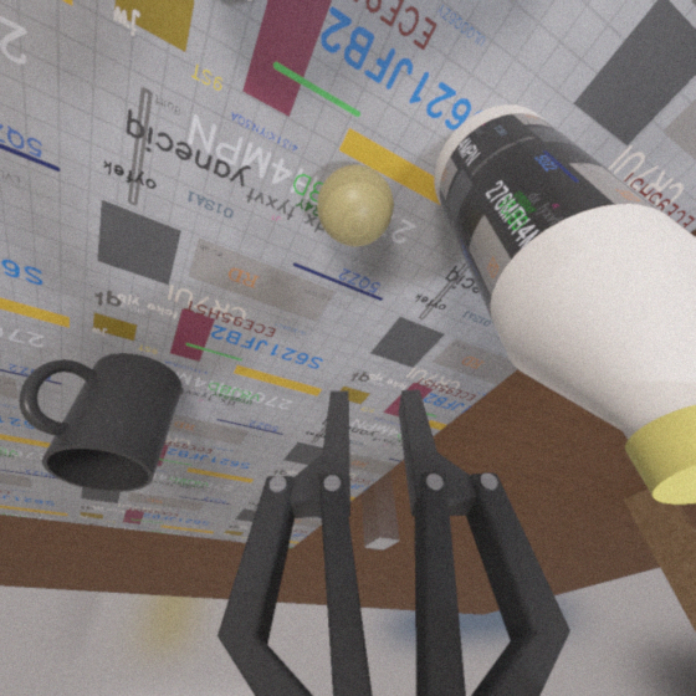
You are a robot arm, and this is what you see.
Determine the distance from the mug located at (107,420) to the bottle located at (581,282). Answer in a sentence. I'd say 12.0 inches.
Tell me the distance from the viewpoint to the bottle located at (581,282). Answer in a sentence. The camera is 4.4 inches from the bottle located at (581,282).
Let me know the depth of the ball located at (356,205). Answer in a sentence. It's about 7.6 inches away.
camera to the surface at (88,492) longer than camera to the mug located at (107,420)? Yep.
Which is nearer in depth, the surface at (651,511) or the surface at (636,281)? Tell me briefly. the surface at (636,281)
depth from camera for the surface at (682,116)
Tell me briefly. Estimated at 8.1 inches.
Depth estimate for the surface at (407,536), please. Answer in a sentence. Its depth is about 102.3 inches.
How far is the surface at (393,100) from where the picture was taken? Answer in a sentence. The camera is 7.7 inches from the surface at (393,100).
